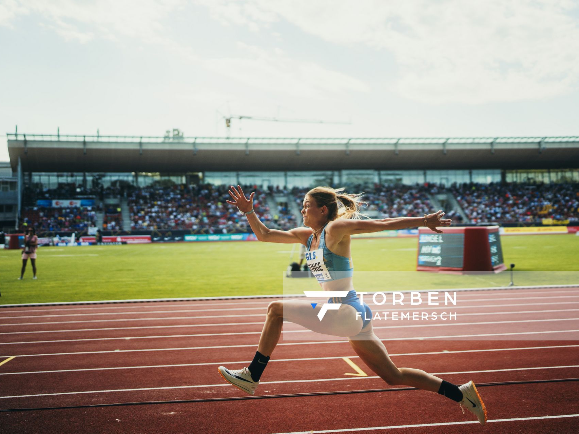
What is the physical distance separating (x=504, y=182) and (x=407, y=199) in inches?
563

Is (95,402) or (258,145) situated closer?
(95,402)

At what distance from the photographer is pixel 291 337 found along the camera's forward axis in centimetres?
781

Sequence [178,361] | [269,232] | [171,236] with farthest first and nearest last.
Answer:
1. [171,236]
2. [178,361]
3. [269,232]

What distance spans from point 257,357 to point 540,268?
53.2ft

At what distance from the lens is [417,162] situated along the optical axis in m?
56.7

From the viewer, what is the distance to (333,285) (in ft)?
12.0

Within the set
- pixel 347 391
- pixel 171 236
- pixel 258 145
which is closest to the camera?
pixel 347 391

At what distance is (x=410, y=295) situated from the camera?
11.8m

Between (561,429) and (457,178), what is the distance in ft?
197

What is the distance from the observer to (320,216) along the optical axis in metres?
3.92

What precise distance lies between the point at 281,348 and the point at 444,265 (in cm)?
1060

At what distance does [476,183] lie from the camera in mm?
59769

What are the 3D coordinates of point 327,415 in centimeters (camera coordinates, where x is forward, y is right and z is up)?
(452, 38, -196)

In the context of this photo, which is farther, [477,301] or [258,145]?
[258,145]

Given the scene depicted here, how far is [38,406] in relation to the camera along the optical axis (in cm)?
485

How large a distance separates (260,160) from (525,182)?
114 feet

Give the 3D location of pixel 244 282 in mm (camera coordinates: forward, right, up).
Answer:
(14410, -1427, -2073)

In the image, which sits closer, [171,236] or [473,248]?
[473,248]

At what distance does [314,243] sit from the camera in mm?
3875

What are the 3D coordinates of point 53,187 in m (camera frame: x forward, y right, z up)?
(50.99, -26.59, 3.30)

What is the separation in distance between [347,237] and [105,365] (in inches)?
175

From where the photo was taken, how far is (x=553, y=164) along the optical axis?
2294 inches
